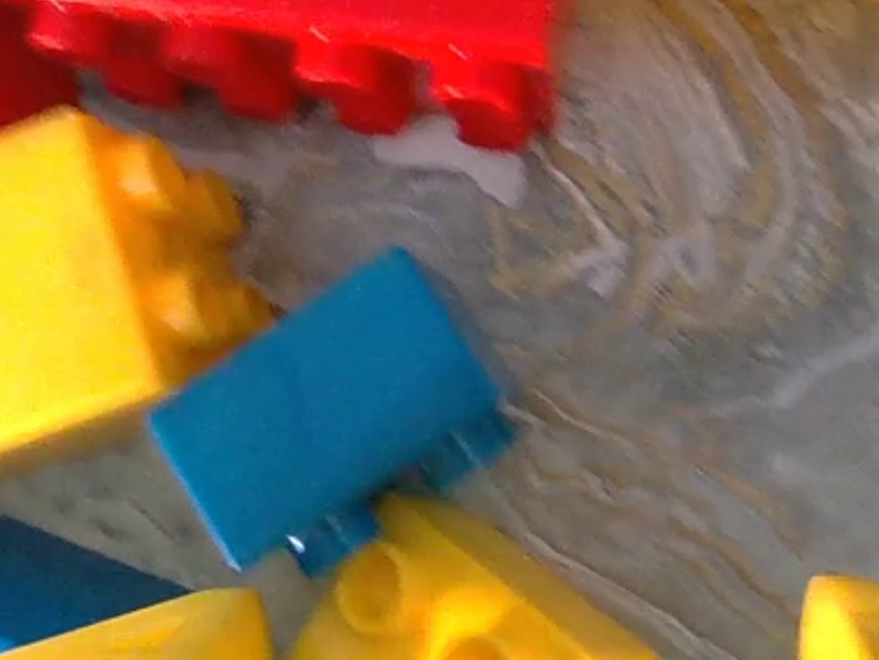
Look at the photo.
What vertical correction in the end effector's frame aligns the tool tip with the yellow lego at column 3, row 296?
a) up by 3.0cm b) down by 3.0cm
a)
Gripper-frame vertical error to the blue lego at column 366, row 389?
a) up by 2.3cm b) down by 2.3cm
a)
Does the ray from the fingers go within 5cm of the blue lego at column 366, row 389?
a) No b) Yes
b)
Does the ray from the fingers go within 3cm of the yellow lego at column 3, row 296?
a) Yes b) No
b)
